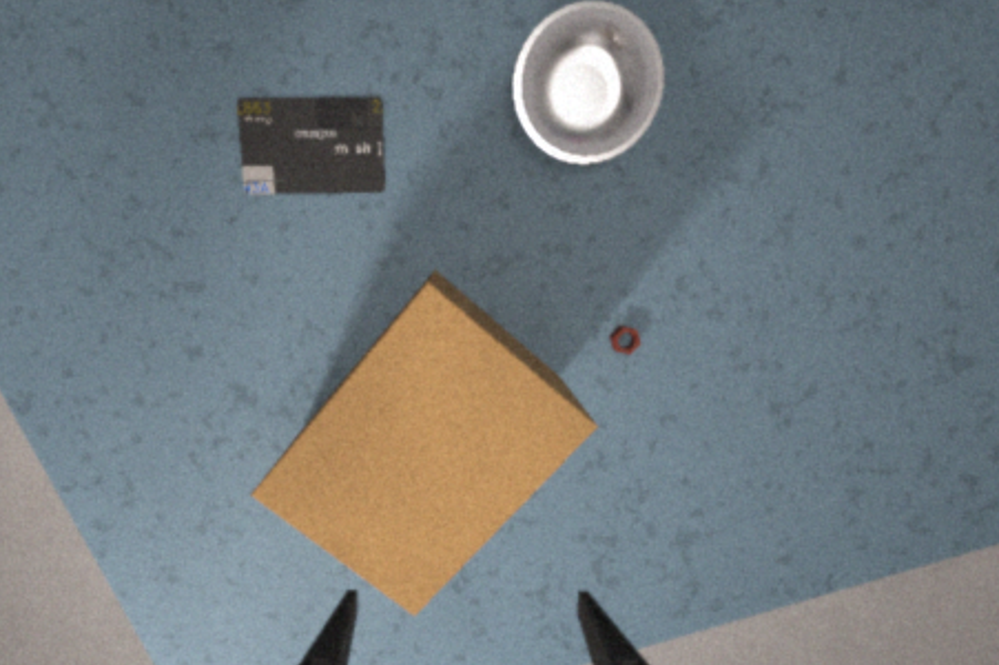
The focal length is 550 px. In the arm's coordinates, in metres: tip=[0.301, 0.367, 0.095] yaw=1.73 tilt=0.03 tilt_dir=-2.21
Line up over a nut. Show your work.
Nut: pixel (630, 346)
Where the gripper would land: (462, 463)
Error right in the picture: about 0.108 m
Error up in the picture: about 0.041 m
Picture right, in the arm's axes = (cos(yaw), sin(yaw)) = (cos(1.73), sin(1.73)) = (-0.159, 0.987)
Picture up, in the arm's axes = (-sin(yaw), cos(yaw)) = (-0.987, -0.159)
Move = error right * picture right + error up * picture up = 0.108 * (-0.159, 0.987) + 0.041 * (-0.987, -0.159) = (-0.058, 0.100) m
Target = tip + move = (0.301, 0.367) + (-0.058, 0.100) = (0.243, 0.467) m
Length of the move = sqrt((-0.058)^2 + 0.100^2) = 0.116 m
Lined up before the move (within 0.02 m)? 0.116 >= 0.02, so no
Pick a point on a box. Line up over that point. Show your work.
Box: pixel (426, 446)
Where the gripper would land: (462, 463)
Error right in the picture: about -0.017 m
Error up in the picture: about 0.008 m
Picture right, in the arm's axes = (cos(yaw), sin(yaw)) = (cos(1.73), sin(1.73)) = (-0.159, 0.987)
Picture up, in the arm's axes = (-sin(yaw), cos(yaw)) = (-0.987, -0.159)
Move = error right * picture right + error up * picture up = -0.017 * (-0.159, 0.987) + 0.008 * (-0.987, -0.159) = (-0.005, -0.018) m
Target = tip + move = (0.301, 0.367) + (-0.005, -0.018) = (0.296, 0.349) m
Length of the move = sqrt((-0.005)^2 + (-0.018)^2) = 0.019 m
Lined up before the move (within 0.02 m)? 0.019 < 0.02, so yes
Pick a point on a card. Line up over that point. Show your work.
Card: pixel (311, 145)
Where the gripper would land: (462, 463)
Error right in the picture: about -0.091 m
Error up in the picture: about 0.159 m
Picture right, in the arm's axes = (cos(yaw), sin(yaw)) = (cos(1.73), sin(1.73)) = (-0.159, 0.987)
Picture up, in the arm's axes = (-sin(yaw), cos(yaw)) = (-0.987, -0.159)
Move = error right * picture right + error up * picture up = -0.091 * (-0.159, 0.987) + 0.159 * (-0.987, -0.159) = (-0.142, -0.115) m
Target = tip + move = (0.301, 0.367) + (-0.142, -0.115) = (0.159, 0.252) m
Length of the move = sqrt((-0.142)^2 + (-0.115)^2) = 0.183 m
Lined up before the move (within 0.02 m)? 0.183 >= 0.02, so no
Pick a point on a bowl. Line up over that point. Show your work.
Bowl: pixel (588, 80)
Where the gripper would land: (462, 463)
Error right in the picture: about 0.070 m
Error up in the picture: about 0.195 m
Picture right, in the arm's axes = (cos(yaw), sin(yaw)) = (cos(1.73), sin(1.73)) = (-0.159, 0.987)
Picture up, in the arm's axes = (-sin(yaw), cos(yaw)) = (-0.987, -0.159)
Move = error right * picture right + error up * picture up = 0.070 * (-0.159, 0.987) + 0.195 * (-0.987, -0.159) = (-0.204, 0.038) m
Target = tip + move = (0.301, 0.367) + (-0.204, 0.038) = (0.097, 0.405) m
Length of the move = sqrt((-0.204)^2 + 0.038^2) = 0.208 m
Lined up before the move (within 0.02 m)? 0.208 >= 0.02, so no
